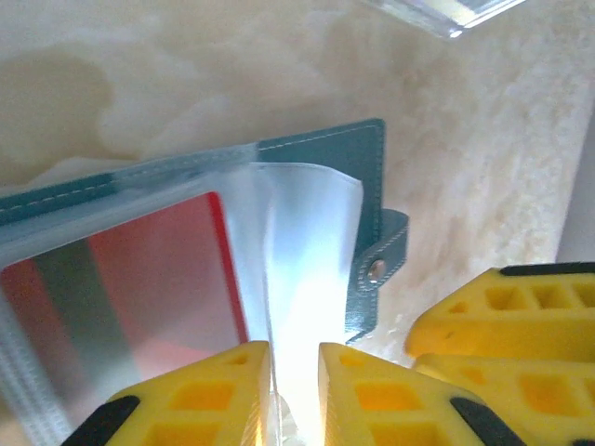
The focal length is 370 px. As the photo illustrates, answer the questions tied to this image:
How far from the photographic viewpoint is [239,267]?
0.379 ft

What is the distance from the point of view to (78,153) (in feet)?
0.293

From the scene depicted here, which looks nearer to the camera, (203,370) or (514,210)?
(203,370)

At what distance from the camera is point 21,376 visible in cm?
8.1

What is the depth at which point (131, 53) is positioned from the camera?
3.61 inches

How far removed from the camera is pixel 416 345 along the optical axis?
0.371ft

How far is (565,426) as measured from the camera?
74 millimetres

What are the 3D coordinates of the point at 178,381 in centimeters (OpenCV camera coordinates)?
(-2.2, 3.0, 6.9)

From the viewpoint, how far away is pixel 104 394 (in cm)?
9.4

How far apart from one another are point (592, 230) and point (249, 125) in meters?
0.621

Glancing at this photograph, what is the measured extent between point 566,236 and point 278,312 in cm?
60.9

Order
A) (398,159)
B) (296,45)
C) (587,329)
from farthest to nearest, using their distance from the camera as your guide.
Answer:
(398,159) > (296,45) > (587,329)

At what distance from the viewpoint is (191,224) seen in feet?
0.330

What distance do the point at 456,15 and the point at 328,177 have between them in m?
0.115

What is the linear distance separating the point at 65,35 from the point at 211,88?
0.038m

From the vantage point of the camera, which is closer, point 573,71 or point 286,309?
point 286,309

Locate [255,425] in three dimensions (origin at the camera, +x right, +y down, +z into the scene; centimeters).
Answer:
(-0.6, 3.5, 6.4)

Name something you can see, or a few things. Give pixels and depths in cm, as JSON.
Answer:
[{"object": "red credit card", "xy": [157, 280], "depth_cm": 9.7}]
